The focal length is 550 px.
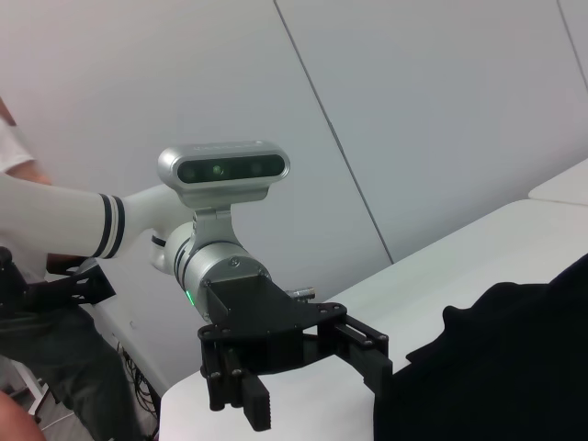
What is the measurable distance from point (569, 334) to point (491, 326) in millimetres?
79

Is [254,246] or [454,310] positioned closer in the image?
[454,310]

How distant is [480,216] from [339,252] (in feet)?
0.78

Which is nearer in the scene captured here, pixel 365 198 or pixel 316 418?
pixel 316 418

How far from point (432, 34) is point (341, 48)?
0.455 ft

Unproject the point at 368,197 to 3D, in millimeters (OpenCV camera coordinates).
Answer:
(110, -40, 876)

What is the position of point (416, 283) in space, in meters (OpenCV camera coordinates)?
(0.153, 0.079, 0.725)

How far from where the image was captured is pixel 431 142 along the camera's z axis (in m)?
0.87

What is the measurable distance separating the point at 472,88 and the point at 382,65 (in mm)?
146

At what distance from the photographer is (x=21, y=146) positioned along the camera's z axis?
77.3cm

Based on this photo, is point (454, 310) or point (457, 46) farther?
point (457, 46)

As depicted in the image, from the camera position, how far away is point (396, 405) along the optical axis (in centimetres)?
48.1

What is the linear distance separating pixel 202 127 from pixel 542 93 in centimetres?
52.6

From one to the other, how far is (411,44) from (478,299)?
1.364ft

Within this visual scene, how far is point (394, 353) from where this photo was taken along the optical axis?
1.900ft

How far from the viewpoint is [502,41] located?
849 mm

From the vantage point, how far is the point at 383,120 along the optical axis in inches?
33.59

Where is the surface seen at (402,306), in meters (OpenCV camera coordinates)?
(0.126, 0.102, 0.676)

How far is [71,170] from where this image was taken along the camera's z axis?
787 mm

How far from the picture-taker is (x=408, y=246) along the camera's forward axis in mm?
900

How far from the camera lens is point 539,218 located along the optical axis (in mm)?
740
